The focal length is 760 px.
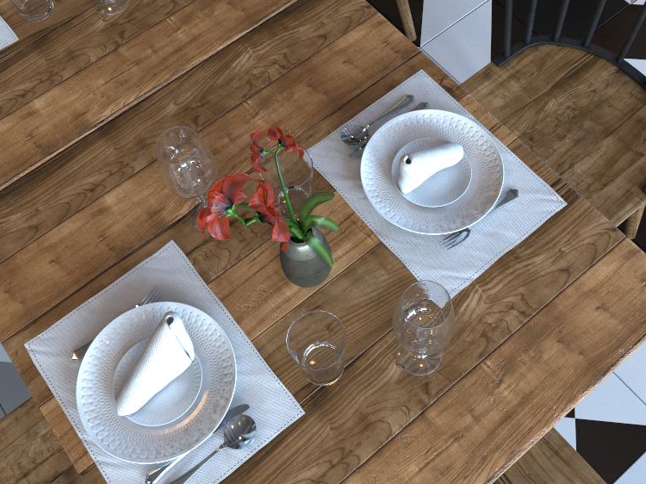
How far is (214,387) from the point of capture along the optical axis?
3.70 feet

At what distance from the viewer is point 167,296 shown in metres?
1.20

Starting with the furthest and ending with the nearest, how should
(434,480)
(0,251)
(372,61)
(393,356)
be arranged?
(372,61)
(0,251)
(393,356)
(434,480)

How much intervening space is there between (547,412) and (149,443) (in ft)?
1.84

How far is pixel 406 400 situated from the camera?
1.11 metres

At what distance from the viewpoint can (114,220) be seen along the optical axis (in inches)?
49.5

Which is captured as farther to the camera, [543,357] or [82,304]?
[82,304]

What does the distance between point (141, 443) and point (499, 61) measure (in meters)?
1.09

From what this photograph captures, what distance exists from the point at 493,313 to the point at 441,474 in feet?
0.80

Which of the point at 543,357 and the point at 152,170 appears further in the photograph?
the point at 152,170

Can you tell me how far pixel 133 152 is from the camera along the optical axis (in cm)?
131

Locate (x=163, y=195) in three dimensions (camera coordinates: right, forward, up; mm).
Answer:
(-265, 1269, 78)

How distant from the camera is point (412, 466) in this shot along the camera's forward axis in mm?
1070

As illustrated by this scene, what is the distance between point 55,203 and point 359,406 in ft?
1.98

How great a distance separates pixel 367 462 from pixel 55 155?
0.73m

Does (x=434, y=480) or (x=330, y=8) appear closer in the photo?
(x=434, y=480)

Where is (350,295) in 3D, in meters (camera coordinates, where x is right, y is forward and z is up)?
(0.04, 1.18, -0.08)

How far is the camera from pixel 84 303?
3.94ft

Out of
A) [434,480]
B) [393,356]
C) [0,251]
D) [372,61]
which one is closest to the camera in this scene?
[434,480]

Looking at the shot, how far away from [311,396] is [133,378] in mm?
250

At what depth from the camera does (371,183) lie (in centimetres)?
124

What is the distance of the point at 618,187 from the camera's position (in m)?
1.53

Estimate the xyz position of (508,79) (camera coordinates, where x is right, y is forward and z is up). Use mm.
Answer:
(410, 1653, 358)
